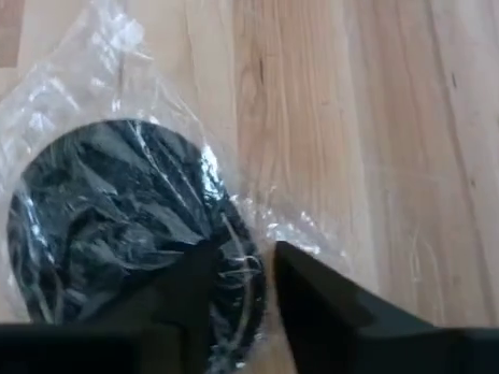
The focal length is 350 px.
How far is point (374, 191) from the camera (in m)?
0.12
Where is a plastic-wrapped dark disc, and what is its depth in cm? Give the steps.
Location: (119, 202)
Endpoints: (11, 203), (260, 260)
Span in pixels = √((260 - 11)² + (260 - 203)²) = 255 px
True span ≈ 8.4 cm
Depth = focal length · true span / span in pixels = 350 · 8.4 / 255 = 11.5 cm
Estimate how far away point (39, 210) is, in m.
0.11
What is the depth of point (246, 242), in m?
0.11
